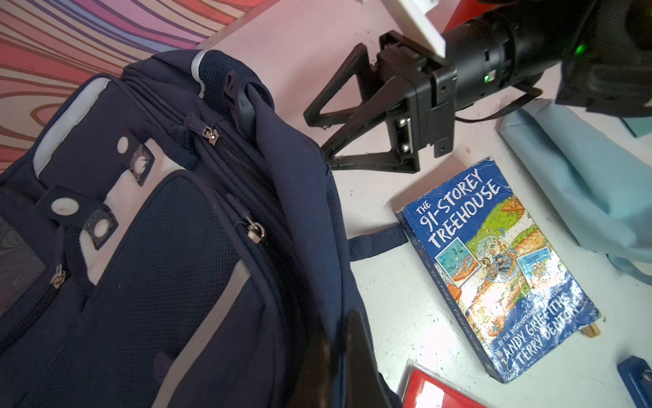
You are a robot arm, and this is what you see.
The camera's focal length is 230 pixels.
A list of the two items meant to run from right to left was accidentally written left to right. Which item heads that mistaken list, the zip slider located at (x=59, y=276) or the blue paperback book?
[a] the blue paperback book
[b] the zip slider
b
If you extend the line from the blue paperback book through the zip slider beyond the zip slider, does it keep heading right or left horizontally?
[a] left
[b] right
a
